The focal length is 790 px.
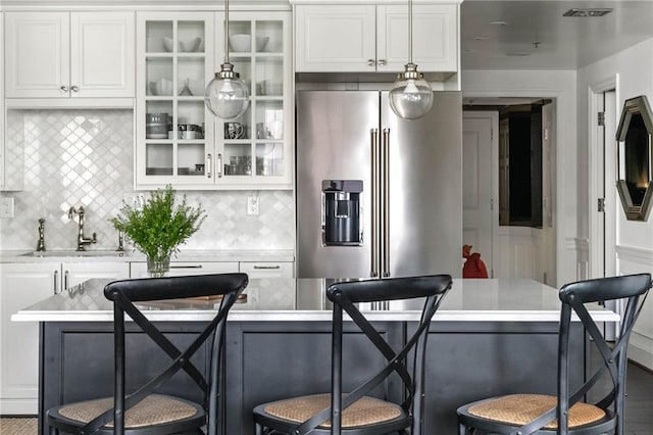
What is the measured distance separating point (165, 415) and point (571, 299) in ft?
3.86

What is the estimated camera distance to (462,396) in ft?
9.20

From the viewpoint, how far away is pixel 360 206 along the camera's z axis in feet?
15.1

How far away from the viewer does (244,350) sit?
276 centimetres

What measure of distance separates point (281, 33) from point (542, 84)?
3180 mm

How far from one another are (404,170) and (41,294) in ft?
7.30

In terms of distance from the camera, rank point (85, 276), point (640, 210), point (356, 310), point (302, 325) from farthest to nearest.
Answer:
point (640, 210) → point (85, 276) → point (302, 325) → point (356, 310)

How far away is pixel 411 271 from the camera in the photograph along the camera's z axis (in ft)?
15.1

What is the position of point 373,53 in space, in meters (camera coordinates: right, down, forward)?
(0.28, -0.98, 4.71)

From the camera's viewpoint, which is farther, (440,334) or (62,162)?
(62,162)

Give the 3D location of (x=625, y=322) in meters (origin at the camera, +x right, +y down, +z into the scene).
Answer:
(0.89, 0.31, 2.34)

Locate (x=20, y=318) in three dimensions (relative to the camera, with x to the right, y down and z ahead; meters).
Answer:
(-1.01, 0.33, 2.60)

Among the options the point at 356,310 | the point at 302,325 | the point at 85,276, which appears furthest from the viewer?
the point at 85,276

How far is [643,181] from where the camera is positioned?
5.77 meters

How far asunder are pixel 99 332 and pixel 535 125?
6.64m

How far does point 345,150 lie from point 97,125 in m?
1.74

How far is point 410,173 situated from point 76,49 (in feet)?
7.19

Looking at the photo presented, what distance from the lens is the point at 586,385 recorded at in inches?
90.5

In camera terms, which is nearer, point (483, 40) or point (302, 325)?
point (302, 325)

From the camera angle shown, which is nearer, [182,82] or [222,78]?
[222,78]

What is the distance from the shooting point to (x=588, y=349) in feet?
9.20

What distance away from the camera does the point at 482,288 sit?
3178 millimetres

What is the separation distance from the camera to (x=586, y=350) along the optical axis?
9.16 feet
